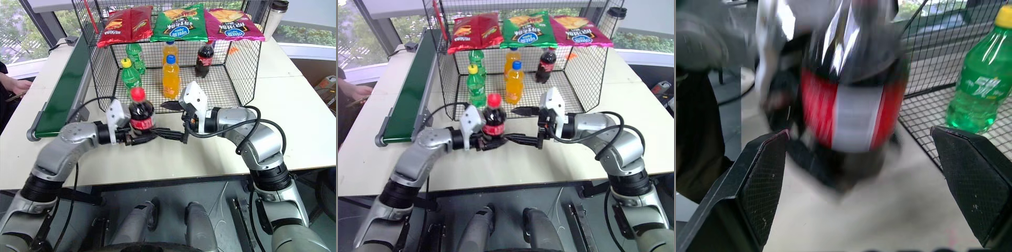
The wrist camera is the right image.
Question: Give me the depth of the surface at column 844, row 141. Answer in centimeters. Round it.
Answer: 11 cm

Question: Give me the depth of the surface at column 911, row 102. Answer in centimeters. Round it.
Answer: 35 cm

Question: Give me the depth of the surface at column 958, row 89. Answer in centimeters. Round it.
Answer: 27 cm

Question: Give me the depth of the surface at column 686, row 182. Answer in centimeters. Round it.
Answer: 65 cm

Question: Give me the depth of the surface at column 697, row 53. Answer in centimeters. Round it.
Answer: 19 cm

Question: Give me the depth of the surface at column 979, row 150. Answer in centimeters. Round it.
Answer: 7 cm

